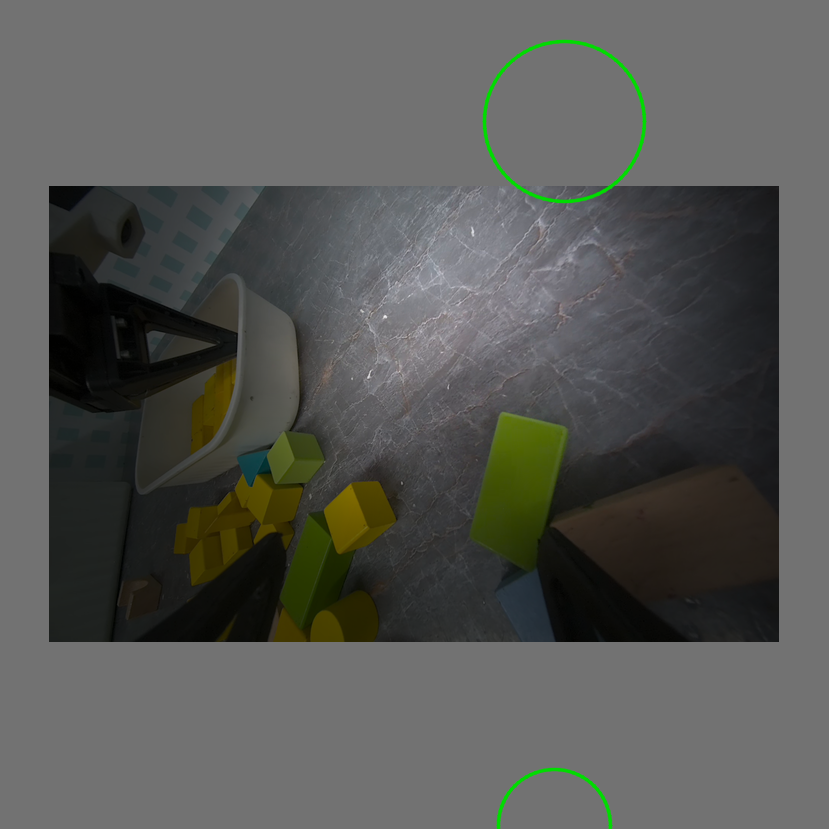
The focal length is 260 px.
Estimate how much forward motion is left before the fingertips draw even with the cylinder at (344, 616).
about 23 mm

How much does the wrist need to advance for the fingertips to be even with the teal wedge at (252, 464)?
about 120 mm

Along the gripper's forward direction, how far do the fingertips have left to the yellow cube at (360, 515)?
about 48 mm

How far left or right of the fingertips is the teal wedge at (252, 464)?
left 141 mm

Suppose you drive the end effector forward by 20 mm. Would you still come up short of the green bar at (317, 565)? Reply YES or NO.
YES

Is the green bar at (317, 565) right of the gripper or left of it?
left

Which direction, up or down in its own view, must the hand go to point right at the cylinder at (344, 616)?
down

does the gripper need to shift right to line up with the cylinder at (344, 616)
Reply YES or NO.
NO

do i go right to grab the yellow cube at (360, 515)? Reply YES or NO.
NO

